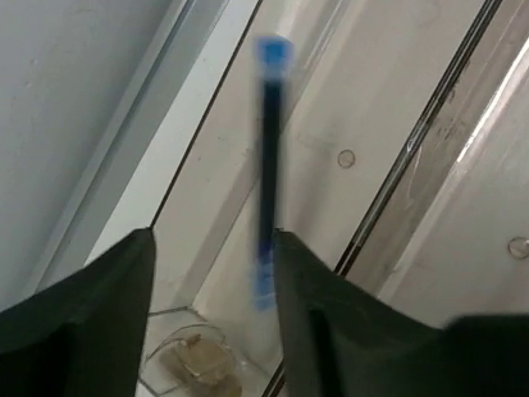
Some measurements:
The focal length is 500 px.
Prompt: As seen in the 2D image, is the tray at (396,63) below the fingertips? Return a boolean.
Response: false

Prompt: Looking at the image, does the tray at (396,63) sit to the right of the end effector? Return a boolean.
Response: true

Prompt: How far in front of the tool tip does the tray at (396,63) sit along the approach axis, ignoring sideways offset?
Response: 98 mm

